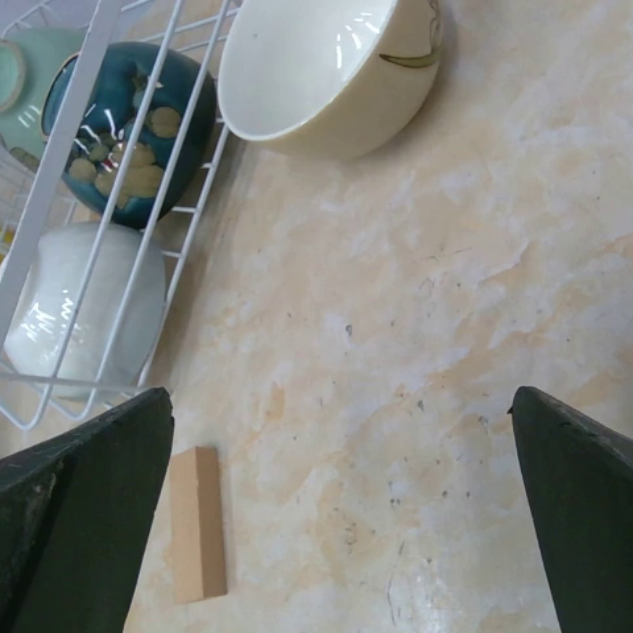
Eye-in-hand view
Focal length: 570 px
<question>From the tips of the fingers, how far is it to the beige bowl near 327,60?</question>
<answer>8.9 inches</answer>
<question>What is the fingertip distance to the dark blue bowl near 129,56?</question>
<answer>11.4 inches</answer>
